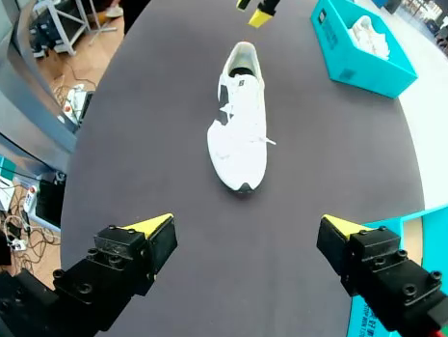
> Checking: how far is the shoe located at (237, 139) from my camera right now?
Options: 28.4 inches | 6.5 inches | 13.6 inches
13.6 inches
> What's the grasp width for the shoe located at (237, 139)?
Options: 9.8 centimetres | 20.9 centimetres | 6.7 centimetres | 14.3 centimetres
9.8 centimetres
